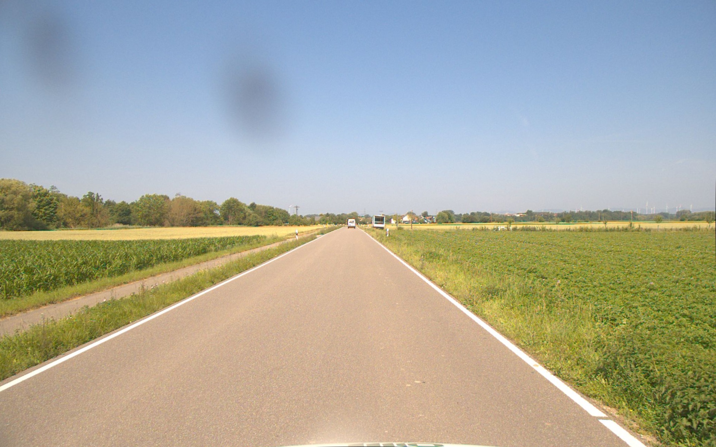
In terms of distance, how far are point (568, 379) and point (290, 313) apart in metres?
5.38

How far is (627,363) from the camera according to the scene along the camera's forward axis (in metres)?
5.52

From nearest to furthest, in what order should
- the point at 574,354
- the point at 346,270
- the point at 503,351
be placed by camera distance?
the point at 574,354 → the point at 503,351 → the point at 346,270

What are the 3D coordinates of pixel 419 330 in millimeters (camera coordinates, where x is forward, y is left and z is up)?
(8591, -789, -1513)

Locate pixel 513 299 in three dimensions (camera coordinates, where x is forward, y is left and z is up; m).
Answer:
(10.34, -2.57, -1.30)

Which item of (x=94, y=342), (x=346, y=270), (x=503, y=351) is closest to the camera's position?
(x=503, y=351)

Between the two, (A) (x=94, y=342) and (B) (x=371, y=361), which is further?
(A) (x=94, y=342)

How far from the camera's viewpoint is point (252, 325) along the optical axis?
9.22 meters

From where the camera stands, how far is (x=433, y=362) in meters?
6.62

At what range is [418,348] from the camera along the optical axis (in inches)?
287

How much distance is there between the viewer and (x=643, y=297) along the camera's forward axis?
532 inches

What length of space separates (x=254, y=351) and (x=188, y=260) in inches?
928

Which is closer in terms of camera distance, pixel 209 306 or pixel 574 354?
pixel 574 354

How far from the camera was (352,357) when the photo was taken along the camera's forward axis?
22.4 ft

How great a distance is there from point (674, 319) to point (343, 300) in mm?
5815

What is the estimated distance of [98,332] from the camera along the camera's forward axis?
9043mm

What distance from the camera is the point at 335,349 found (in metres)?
7.22

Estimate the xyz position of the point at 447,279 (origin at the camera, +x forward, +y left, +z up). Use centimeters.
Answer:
(1524, -212, -143)

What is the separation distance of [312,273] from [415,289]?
17.4 ft

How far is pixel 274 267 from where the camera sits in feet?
71.7

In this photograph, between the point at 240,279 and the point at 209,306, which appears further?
the point at 240,279

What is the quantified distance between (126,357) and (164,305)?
4926 millimetres

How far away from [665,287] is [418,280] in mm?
6307
